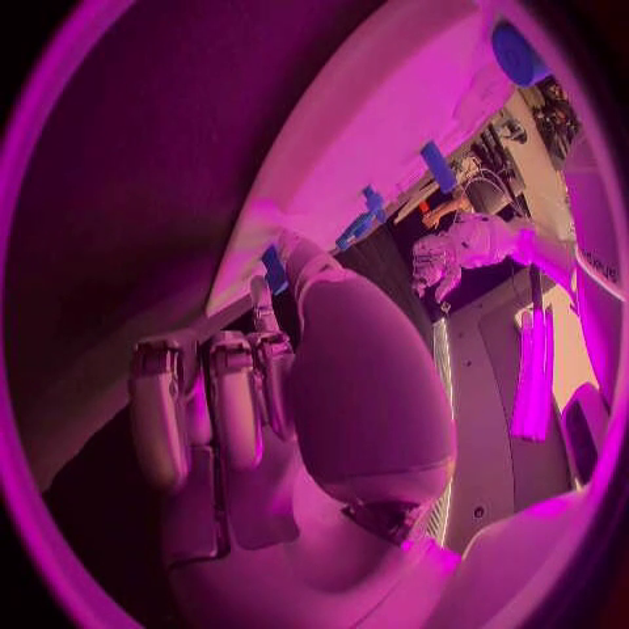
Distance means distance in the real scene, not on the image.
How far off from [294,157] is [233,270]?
0.258 ft

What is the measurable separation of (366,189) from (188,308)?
147 millimetres

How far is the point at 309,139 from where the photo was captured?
50 mm

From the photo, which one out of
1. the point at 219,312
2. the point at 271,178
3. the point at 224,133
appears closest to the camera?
the point at 224,133

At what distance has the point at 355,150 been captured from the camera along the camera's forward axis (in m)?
0.06

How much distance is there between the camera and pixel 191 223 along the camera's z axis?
0.06 m

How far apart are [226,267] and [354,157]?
0.09 m

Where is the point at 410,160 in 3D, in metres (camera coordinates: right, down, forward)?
(0.089, -0.109, 0.118)

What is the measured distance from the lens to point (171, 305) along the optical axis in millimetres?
93

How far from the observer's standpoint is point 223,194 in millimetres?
62

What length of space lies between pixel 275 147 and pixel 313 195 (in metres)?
0.02

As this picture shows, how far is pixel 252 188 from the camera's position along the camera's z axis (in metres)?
0.07

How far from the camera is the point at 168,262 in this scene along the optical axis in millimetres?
66

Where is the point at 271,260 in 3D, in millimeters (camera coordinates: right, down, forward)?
(-27, -31, 120)

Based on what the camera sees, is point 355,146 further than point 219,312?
No

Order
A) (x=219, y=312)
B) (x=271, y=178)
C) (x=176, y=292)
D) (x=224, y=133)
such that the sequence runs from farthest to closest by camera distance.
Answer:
1. (x=219, y=312)
2. (x=176, y=292)
3. (x=271, y=178)
4. (x=224, y=133)

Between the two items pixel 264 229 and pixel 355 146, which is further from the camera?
pixel 264 229

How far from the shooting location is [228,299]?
0.499 feet

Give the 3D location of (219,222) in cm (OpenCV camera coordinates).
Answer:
(-4.3, -3.5, 7.3)

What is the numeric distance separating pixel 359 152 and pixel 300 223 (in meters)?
0.07

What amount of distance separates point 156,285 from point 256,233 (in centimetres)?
6.0

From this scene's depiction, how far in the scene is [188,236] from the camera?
6.5 cm

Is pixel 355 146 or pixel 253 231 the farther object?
pixel 253 231
